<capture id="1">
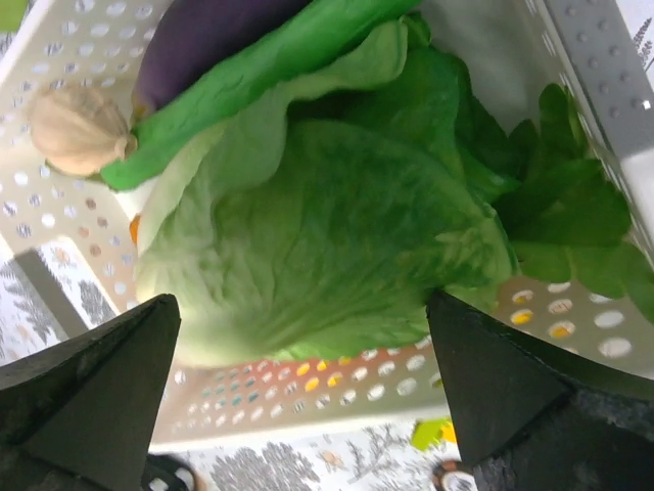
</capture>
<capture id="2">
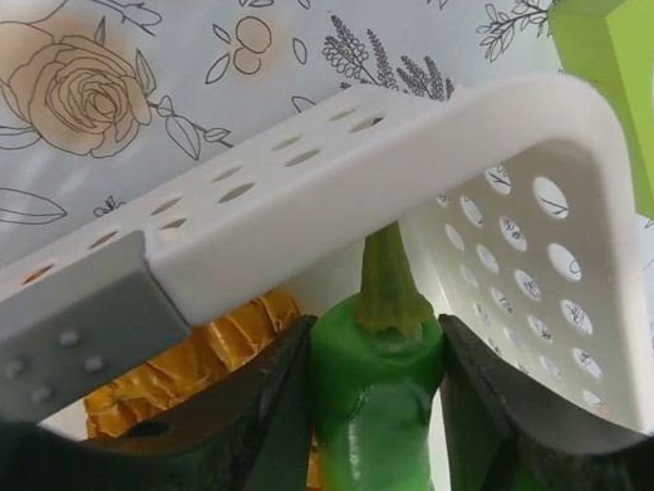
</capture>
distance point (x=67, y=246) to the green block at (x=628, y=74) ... 5.9in.
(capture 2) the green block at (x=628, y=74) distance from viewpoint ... 5.6in.
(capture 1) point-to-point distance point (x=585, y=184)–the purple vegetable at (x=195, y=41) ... 6.3in.
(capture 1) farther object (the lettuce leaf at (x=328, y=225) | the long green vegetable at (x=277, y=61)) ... The long green vegetable.
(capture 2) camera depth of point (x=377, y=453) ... 5.0in.
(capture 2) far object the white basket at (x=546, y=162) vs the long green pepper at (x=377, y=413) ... The long green pepper.
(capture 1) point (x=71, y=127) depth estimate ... 8.3in.
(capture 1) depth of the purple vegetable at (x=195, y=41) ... 7.3in.
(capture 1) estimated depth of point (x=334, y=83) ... 4.9in.
